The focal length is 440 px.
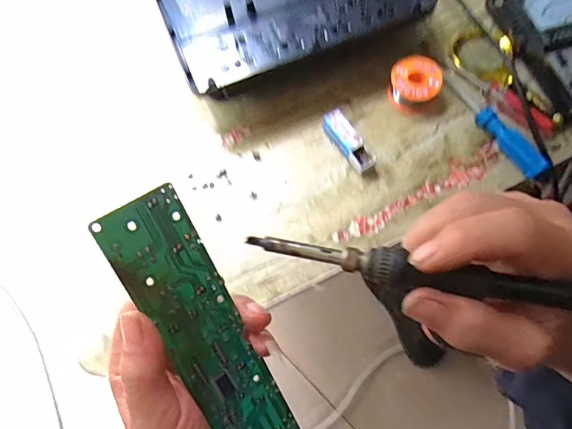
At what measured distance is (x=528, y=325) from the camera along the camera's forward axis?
0.690ft

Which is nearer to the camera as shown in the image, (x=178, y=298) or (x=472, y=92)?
(x=178, y=298)

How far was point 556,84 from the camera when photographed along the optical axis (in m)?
0.47

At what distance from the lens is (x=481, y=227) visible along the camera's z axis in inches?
7.66

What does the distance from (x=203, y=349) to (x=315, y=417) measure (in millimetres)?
647

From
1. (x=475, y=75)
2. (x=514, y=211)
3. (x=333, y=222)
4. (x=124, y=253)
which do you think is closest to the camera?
(x=514, y=211)

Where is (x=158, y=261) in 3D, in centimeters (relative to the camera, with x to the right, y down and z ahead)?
(-6.7, 2.5, 23.1)

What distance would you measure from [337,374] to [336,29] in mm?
617

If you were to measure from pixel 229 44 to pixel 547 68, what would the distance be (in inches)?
13.60

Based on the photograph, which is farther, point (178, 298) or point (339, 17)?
point (339, 17)

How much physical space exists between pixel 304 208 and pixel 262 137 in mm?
101

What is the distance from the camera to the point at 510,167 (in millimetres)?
463

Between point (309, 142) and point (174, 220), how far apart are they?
0.29 metres

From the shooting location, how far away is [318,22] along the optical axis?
48.7 centimetres

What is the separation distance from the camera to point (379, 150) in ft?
1.58

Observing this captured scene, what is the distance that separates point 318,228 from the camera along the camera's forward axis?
1.474ft

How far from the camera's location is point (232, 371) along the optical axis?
0.856 ft

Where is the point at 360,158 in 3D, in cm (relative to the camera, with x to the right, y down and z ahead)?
(7.9, -5.9, 46.6)

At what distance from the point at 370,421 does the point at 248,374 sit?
25.09 inches

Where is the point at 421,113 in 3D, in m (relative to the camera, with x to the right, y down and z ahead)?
(0.153, -0.114, 0.497)

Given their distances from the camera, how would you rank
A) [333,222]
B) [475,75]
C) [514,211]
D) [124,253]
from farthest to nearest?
[475,75]
[333,222]
[124,253]
[514,211]

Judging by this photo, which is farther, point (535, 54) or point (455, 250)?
point (535, 54)

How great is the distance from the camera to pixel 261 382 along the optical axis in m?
0.27
